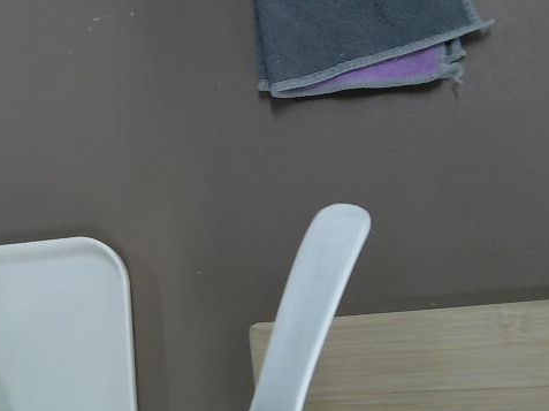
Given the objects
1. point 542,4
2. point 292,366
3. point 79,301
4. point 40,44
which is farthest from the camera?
point 40,44

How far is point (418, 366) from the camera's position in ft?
0.972

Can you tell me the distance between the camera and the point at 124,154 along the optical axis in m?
0.359

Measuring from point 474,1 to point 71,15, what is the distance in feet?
0.895

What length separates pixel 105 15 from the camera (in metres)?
0.373

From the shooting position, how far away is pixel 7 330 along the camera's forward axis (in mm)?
360

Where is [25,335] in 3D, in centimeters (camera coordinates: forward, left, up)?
(35.7, 17.1, -9.0)

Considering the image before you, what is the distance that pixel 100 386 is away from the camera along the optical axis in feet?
1.125

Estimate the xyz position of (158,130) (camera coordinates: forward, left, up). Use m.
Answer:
(0.356, 0.079, 0.051)

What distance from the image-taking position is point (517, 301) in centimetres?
30.6

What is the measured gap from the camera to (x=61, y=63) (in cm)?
37.6

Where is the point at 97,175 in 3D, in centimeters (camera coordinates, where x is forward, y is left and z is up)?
(36.1, 12.2, 2.1)

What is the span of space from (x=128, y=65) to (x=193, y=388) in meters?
0.222

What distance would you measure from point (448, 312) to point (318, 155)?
118 millimetres

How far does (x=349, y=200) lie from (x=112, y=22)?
210 mm

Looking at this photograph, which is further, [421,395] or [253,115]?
[253,115]

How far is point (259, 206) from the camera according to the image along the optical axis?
13.30 inches

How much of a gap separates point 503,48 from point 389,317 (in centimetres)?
17.0

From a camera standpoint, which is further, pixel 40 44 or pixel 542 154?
pixel 40 44

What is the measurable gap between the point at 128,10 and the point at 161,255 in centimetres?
17.4

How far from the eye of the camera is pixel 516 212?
31.0 centimetres

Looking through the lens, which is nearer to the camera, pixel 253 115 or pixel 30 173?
pixel 253 115

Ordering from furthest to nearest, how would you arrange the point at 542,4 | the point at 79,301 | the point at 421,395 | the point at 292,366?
the point at 79,301 > the point at 542,4 > the point at 421,395 > the point at 292,366
